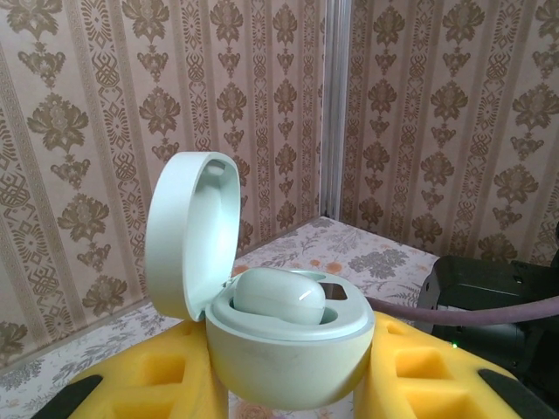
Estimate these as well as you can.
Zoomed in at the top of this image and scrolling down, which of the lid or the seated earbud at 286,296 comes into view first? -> The lid
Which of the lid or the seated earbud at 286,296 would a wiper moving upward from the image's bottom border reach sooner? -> The seated earbud
